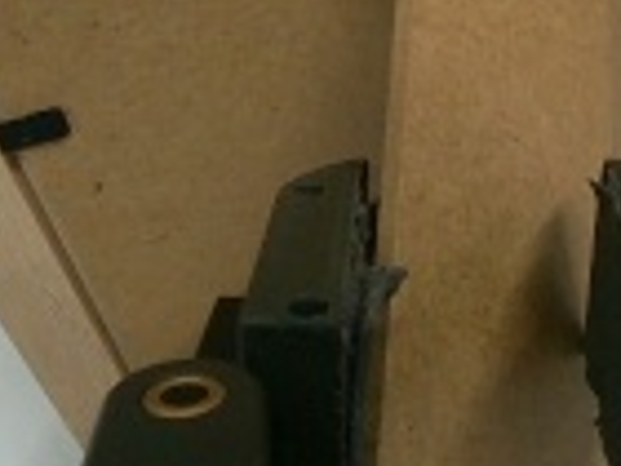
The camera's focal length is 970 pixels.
Q1. Find the distance between the stand @ column 499, row 126 and the camera. A rough figure will do.
A1. About 4 inches from the camera.

Q2. closest to cam between the spot at column 436, row 414 and the spot at column 99, row 15?
A2. The spot at column 436, row 414 is the nearer one.

Q3. Estimate depth: the spot at column 206, row 201. A rough figure will do.
A3. Close to 4 inches.

Q4. Work out how far the stand @ column 499, row 126 is from the spot at column 19, row 2. A rough figure will do.
A4. Best guess: 2 inches.

Q5. What distance separates the spot at column 348, row 135 from the camera? A rough figure will do.
A5. It's 5 inches away.

Q6. Is the spot at column 379, row 24 or the spot at column 308, row 454 the nearer one?
A6. The nearer one is the spot at column 308, row 454.

Q7. From this vantage point, how far off is the spot at column 19, row 2? A rough figure will do.
A7. It's about 4 inches away.

